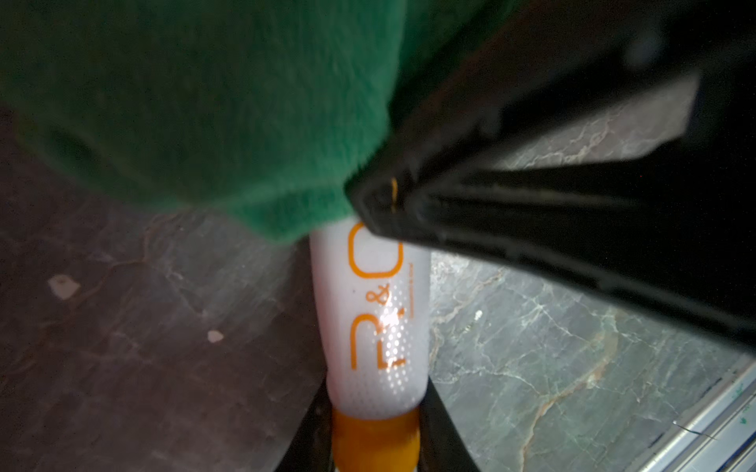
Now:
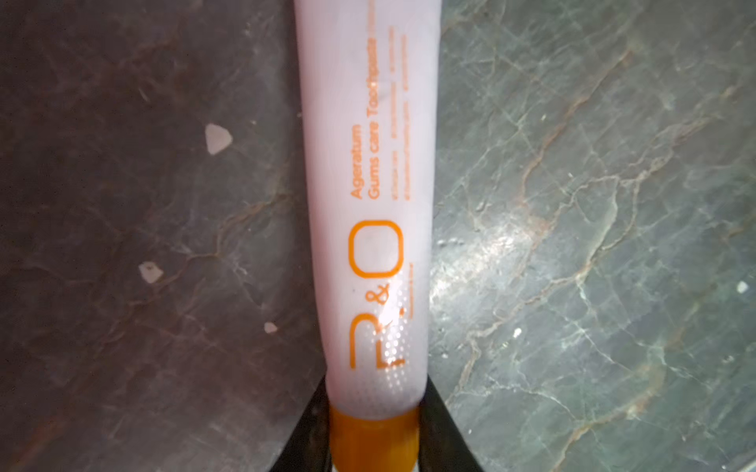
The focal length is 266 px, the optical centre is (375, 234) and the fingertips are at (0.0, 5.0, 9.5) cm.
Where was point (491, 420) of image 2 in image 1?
[460, 407]
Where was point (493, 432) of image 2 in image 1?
[462, 418]
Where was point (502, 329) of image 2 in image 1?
[463, 313]
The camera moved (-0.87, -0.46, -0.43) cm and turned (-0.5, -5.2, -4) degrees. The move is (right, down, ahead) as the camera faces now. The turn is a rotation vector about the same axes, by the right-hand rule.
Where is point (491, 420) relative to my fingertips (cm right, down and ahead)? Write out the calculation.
Same point in image 1: (460, 407)
Lens distortion: small
Corrected for the turn = (460, 407) rotated by (0.5, 5.2, 4) degrees = (474, 416)
Parallax in x = 474 - 491 = -17 px
Pixels from centre = 474 - 375 = 99 px
Depth = (focal length * move right - pixels from centre * move ahead) / parallax = (266 * (-0.87) - 99 * (-0.43)) / (-17) = (-231.42 - (-42.57)) / (-17) = -188.85 / (-17) = 11.1 cm
Right of the camera: about 4.9 cm
Down from the camera: about 7.3 cm
Offset = (right, down, depth) - fingertips = (4.9, 7.3, 11.1) - (0.0, 5.0, 9.5) = (4.9, 2.3, 1.6) cm
Between the fingers? no
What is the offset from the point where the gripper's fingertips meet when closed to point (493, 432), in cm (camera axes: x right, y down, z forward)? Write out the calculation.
Same point in image 1: (462, 418)
Lens distortion: small
Corrected for the turn = (462, 418) rotated by (0.5, 5.2, 4) degrees = (475, 427)
Parallax in x = 475 - 493 = -18 px
Pixels from centre = 475 - 375 = 100 px
Depth = (focal length * move right - pixels from centre * move ahead) / parallax = (266 * (-0.87) - 100 * (-0.43)) / (-18) = (-231.42 - (-43)) / (-18) = -188.42 / (-18) = 10.5 cm
Right of the camera: about 4.6 cm
Down from the camera: about 7.4 cm
Offset = (right, down, depth) - fingertips = (4.6, 7.4, 10.5) - (0.0, 5.0, 9.5) = (4.6, 2.4, 1.0) cm
Between the fingers? no
